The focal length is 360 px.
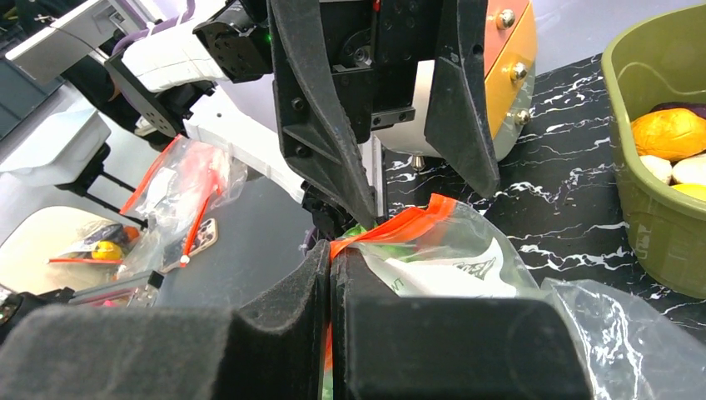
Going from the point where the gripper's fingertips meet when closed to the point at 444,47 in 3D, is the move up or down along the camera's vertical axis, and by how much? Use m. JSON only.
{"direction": "up", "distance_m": 0.107}

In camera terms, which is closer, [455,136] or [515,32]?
[455,136]

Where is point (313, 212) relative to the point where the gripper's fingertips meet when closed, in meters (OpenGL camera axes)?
(-0.048, 0.004, -0.358)

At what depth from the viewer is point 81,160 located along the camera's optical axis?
5.433ft

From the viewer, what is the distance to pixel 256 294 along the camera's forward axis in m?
0.62

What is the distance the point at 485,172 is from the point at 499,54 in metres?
0.32

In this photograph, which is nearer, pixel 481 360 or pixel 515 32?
pixel 481 360

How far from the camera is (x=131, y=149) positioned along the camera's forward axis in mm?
2133

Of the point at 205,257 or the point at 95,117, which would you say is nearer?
the point at 205,257

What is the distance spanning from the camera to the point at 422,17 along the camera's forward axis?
0.20m

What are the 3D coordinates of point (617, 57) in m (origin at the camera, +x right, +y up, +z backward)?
(0.287, 0.159, -0.388)

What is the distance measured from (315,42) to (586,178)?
1.519ft

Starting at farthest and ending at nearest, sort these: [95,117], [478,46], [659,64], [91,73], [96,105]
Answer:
[95,117] > [96,105] > [91,73] > [659,64] > [478,46]

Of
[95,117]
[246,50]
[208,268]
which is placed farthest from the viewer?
[95,117]

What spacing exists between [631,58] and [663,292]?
25.4 centimetres

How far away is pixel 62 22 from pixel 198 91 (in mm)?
496

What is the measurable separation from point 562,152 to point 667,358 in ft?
0.97

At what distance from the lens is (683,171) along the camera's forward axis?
0.38m

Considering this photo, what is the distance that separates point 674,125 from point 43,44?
105.3 cm

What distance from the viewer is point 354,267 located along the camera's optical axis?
4.33 inches

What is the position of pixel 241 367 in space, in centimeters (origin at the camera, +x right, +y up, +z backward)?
(-1.4, -2.0, -4.4)

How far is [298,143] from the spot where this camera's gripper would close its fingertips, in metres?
0.09

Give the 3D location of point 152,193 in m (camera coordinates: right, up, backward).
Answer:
(-0.510, 0.025, -0.911)

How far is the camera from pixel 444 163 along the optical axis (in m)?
0.62

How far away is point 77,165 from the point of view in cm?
164.6

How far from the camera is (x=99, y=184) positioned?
198.9cm

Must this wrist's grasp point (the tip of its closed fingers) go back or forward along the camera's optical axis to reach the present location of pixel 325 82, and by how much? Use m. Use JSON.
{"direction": "forward", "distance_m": 0.023}
